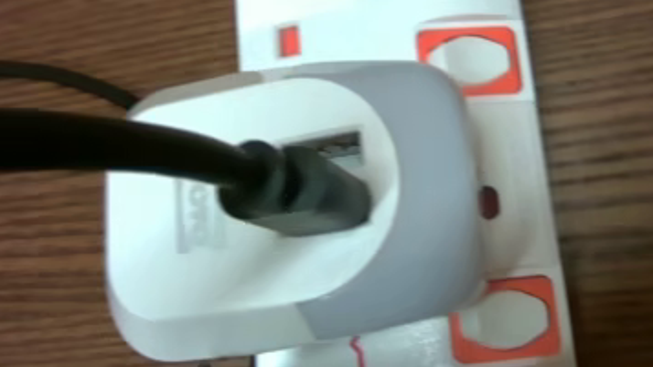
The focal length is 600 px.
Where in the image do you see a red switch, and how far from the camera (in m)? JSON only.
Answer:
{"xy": [509, 322], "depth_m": 0.113}

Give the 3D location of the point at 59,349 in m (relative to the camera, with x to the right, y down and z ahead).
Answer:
(-0.075, 0.047, 0.174)

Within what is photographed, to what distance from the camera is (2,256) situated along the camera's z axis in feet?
0.613

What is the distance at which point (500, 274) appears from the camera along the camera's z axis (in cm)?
11.4

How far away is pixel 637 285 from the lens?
0.127 metres

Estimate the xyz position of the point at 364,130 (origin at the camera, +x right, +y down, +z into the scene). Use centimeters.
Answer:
(0.6, -0.8, 9.2)

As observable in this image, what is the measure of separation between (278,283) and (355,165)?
0.022m

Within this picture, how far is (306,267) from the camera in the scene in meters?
0.090

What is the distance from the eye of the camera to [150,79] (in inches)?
7.13

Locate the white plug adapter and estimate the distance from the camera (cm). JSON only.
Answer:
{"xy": [238, 289], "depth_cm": 9.4}

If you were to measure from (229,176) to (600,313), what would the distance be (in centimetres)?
10.1

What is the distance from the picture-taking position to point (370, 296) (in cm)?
8.9

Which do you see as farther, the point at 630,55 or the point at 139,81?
the point at 139,81

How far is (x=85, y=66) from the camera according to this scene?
0.622 feet

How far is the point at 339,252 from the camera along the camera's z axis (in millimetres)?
88

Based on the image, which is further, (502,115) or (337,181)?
(502,115)

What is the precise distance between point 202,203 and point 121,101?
0.311ft

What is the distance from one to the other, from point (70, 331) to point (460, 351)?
4.58 inches

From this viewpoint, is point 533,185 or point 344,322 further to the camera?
point 533,185
